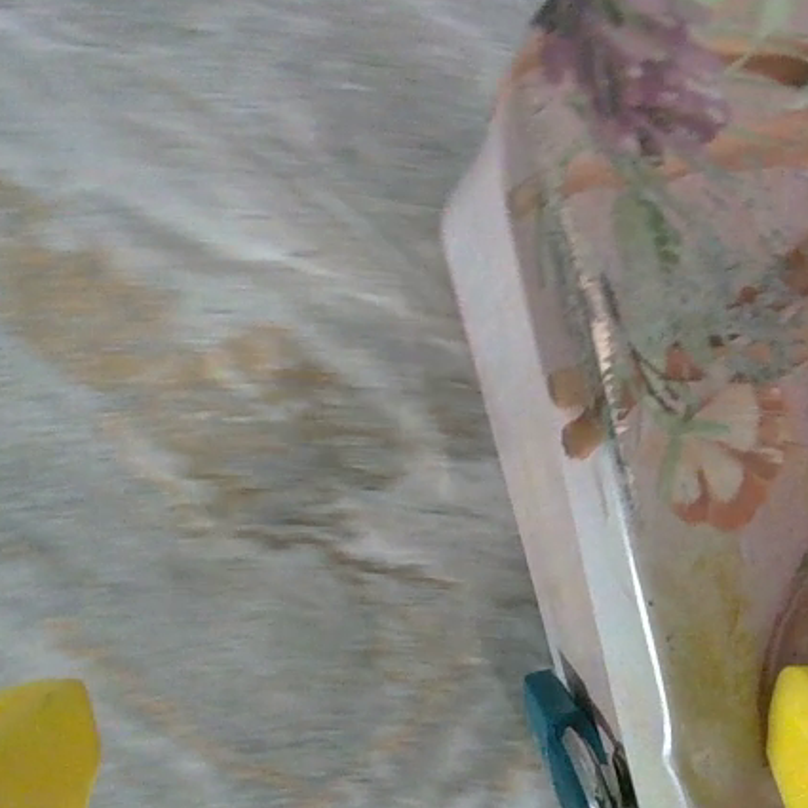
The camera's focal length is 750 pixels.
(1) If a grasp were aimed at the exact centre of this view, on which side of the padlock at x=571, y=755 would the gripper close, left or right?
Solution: Left
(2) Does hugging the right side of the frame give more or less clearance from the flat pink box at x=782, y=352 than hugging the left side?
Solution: Less
